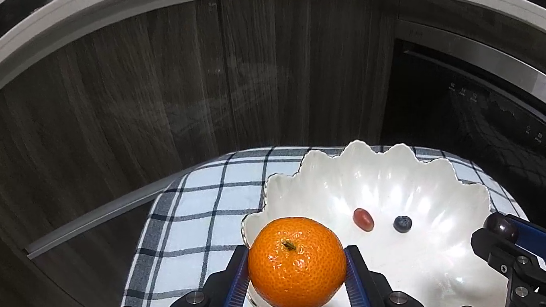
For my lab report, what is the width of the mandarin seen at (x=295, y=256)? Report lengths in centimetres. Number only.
4.2
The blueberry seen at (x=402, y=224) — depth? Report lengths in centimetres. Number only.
27.1
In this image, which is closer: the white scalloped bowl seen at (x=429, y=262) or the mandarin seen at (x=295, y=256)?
mandarin
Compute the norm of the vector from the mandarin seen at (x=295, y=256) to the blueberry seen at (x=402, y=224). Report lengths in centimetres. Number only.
21.7
